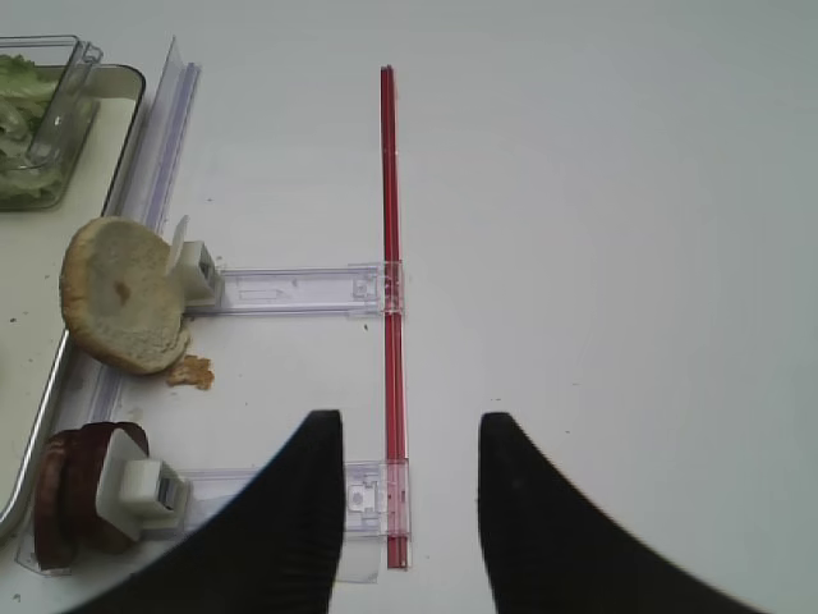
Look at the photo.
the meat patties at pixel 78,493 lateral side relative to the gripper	left
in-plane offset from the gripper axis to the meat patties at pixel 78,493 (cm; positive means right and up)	-14.5, -11.1
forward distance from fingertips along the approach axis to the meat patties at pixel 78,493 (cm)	12.6
